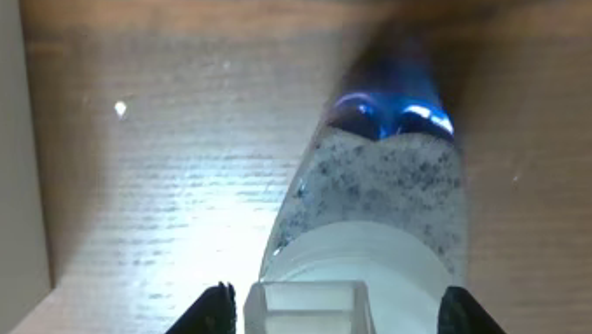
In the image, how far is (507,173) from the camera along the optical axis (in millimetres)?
220

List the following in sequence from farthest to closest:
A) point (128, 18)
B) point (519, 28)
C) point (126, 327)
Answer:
1. point (126, 327)
2. point (128, 18)
3. point (519, 28)

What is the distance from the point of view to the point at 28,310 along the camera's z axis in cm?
24.8

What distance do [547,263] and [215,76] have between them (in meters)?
0.155

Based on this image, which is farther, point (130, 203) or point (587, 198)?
point (130, 203)

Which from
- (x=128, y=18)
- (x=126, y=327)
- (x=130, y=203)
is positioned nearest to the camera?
(x=128, y=18)

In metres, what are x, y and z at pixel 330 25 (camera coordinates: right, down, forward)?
(0.014, -0.054, 0.212)

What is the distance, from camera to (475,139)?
0.713ft

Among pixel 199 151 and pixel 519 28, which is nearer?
pixel 519 28

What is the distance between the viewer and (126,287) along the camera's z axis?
0.262 meters

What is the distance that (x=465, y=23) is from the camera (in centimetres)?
20.4

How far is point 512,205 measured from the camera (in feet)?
0.734

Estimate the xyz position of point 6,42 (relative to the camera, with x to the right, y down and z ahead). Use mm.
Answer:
(-107, -46, 214)

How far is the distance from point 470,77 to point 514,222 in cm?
6.3

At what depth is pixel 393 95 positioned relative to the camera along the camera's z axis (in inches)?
8.48

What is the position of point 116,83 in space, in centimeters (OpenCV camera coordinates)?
(-7.2, -3.4, 23.2)

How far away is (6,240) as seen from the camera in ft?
0.743

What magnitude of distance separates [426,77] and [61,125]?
0.493ft

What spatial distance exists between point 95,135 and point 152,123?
0.085 feet

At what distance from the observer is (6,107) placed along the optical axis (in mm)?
218

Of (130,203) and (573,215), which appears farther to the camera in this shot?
(130,203)

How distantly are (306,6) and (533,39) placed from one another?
0.282 feet

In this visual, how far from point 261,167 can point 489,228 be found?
3.80 inches
